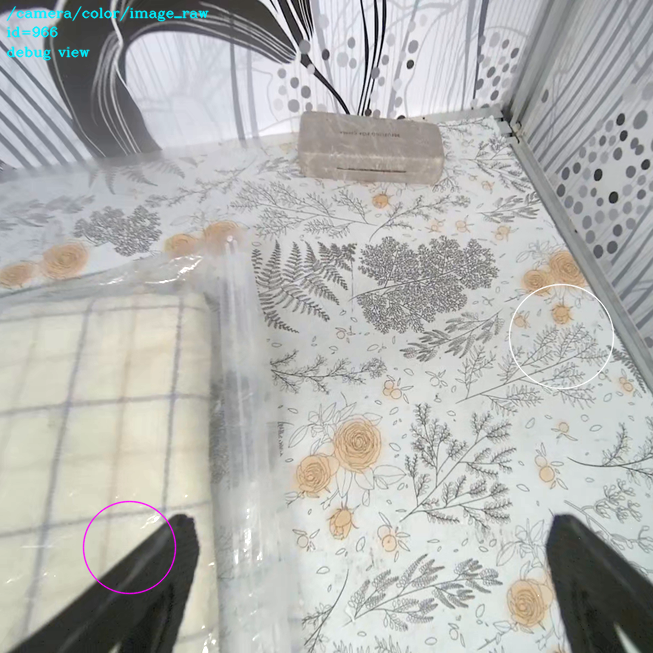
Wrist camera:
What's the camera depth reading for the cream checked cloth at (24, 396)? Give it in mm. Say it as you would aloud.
Two hundred forty-seven millimetres
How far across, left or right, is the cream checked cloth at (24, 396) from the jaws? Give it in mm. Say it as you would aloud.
Two hundred thirty-six millimetres left
